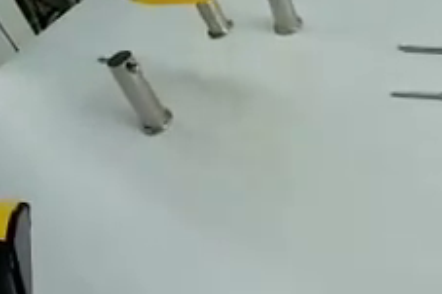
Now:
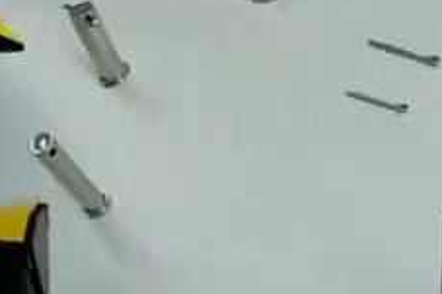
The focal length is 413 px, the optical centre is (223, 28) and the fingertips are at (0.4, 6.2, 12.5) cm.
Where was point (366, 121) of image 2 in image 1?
[410, 121]
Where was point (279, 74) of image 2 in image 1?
[321, 93]
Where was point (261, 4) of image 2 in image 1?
[287, 36]
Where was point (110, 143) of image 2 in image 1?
[165, 185]
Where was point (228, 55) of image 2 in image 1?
[268, 85]
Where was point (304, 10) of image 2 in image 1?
[330, 34]
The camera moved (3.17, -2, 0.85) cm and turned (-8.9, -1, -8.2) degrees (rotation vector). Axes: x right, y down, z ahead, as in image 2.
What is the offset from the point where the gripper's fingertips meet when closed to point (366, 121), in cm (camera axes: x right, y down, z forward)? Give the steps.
Match in image 1: (410, 121)
Lens distortion: too large to triangulate
Depth ≈ 22.2 cm
Right of the camera ≈ 8.2 cm
Down from the camera ≈ 5.3 cm
From the fingertips = (right, down, depth) − fingertips = (8.2, 5.3, 22.2) − (0.4, 6.2, 12.5) = (7.8, -0.9, 9.7) cm
If I closed now, would that point be between the fingertips? no
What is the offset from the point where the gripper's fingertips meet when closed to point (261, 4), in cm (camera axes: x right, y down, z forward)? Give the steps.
Match in image 1: (287, 36)
Lens distortion: small
Without the rotation = (287, 36) rotated by (8.9, 1, 8.2) degrees = (298, -19)
Parallax in x = 298 − 261 = 37 px
Pixels from centre = 298 − 223 = 75 px
Depth = (focal length × move right − pixels from centre × move ahead) / parallax = (413 × 3.17 − 75 × 0.85) / 37 = (1309.21 − 63.75) / 37 = 1245.46 / 37 = 33.7 cm
Right of the camera = (x − centre x) × depth / focal length = (261 − 223) × 33.7 / 413 = 3.1 cm
Down from the camera = (y − centre y) × depth / focal length = (4 − 28) × 33.7 / 413 = -2.0 cm
From the fingertips = (right, down, depth) − fingertips = (3.1, -2.0, 33.7) − (0.4, 6.2, 12.5) = (2.7, -8.2, 21.2) cm
If I closed now, would that point be between the fingertips? no
